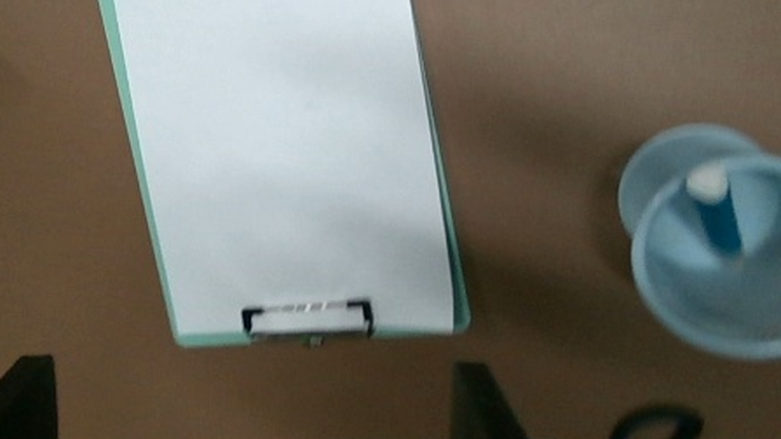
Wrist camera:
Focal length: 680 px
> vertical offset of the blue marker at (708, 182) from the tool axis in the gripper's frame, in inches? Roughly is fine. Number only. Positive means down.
-1
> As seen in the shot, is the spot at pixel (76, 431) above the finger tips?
no
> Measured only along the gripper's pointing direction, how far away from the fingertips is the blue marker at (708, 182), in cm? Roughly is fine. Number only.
11
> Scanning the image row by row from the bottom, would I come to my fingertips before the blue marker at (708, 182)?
yes
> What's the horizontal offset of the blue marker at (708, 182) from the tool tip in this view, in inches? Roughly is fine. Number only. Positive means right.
7
